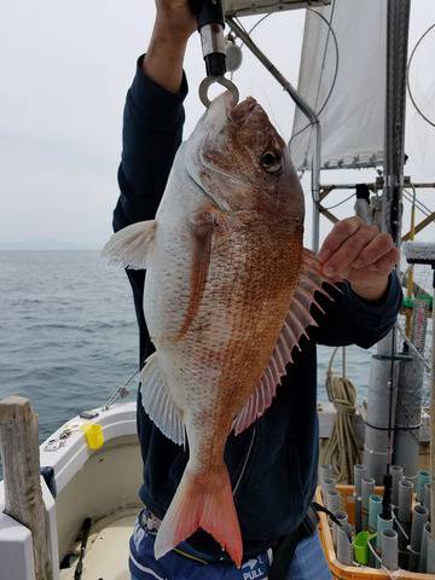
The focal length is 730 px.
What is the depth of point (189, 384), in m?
1.10
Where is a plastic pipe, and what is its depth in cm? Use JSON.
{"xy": [381, 409], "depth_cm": 205.9}
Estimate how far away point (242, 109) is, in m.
1.09
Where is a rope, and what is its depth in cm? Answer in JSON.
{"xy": [342, 427], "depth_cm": 233.8}
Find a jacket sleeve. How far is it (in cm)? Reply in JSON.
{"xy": [148, 148], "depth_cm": 118.7}
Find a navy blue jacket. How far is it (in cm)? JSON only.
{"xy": [291, 412], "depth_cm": 132.7}
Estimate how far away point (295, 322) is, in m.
1.10
